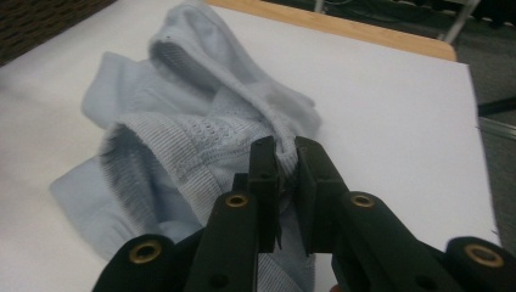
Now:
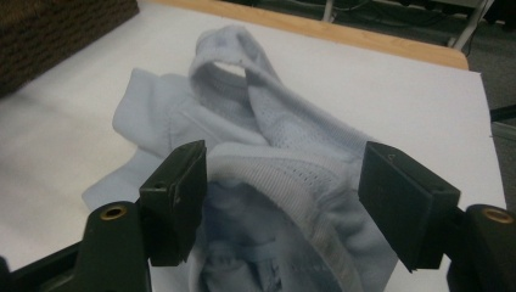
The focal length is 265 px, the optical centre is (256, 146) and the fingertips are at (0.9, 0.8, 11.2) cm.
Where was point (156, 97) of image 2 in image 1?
[124, 78]
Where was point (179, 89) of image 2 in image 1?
[147, 69]
